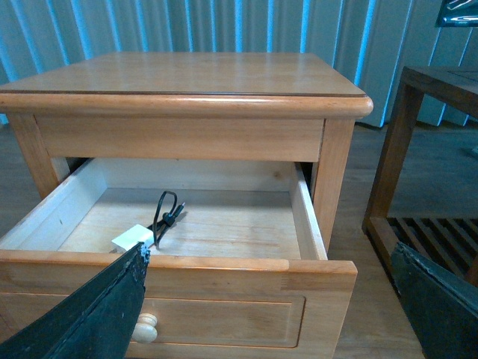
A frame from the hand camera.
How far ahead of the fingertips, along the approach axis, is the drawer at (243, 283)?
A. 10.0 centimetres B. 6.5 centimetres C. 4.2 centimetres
A

